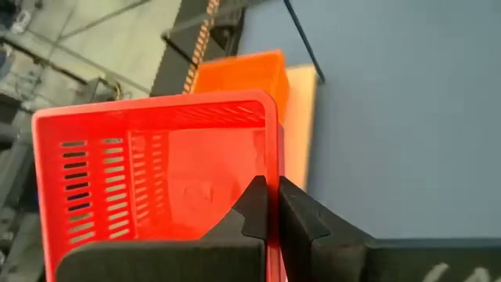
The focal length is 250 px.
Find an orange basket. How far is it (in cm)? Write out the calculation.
Position in the image: (249, 71)
Edge pixels: (208, 62), (288, 89)
Apparent span = √((288 − 208)² + (89 − 62)²) = 84 px
Real span ≈ 12.9 cm
Depth = focal length × real span / apparent span = 250 × 12.9 / 84 = 38.4 cm
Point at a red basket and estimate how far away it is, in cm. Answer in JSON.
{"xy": [150, 163], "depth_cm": 18.3}
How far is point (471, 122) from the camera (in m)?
0.286
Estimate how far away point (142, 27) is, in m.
2.652
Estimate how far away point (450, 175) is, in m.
0.280
